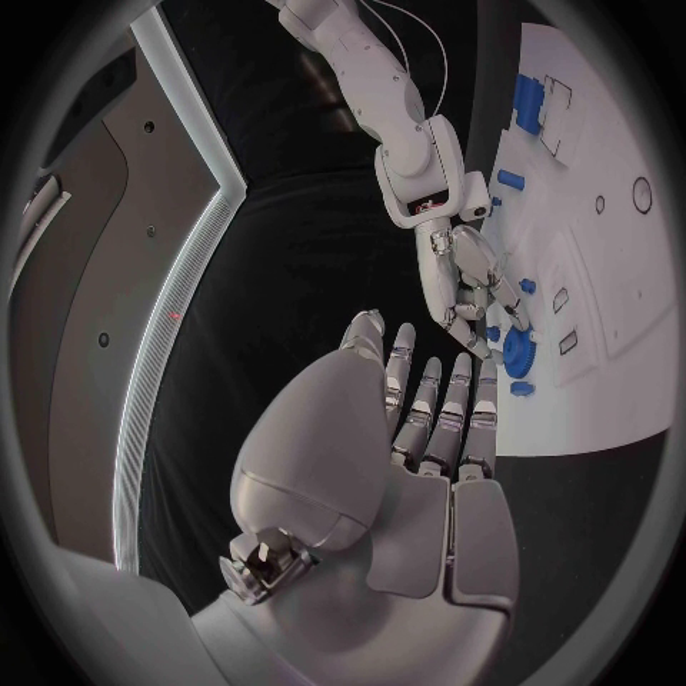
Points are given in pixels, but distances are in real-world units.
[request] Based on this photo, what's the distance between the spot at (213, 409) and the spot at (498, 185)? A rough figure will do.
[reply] I'd say 1152mm.
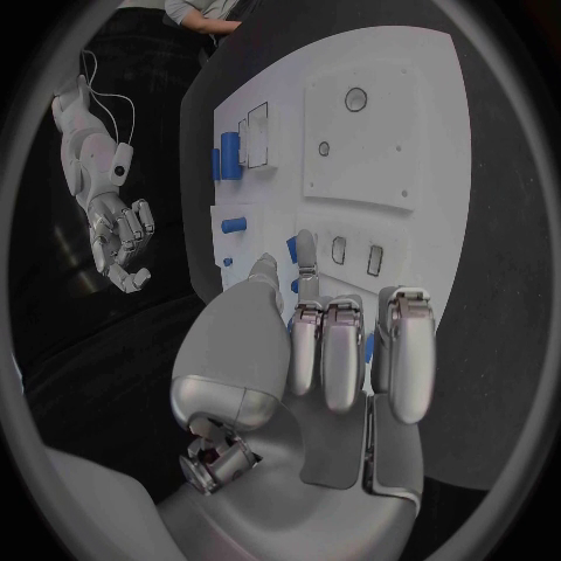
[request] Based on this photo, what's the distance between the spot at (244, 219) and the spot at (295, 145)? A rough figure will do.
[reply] I'd say 114mm.
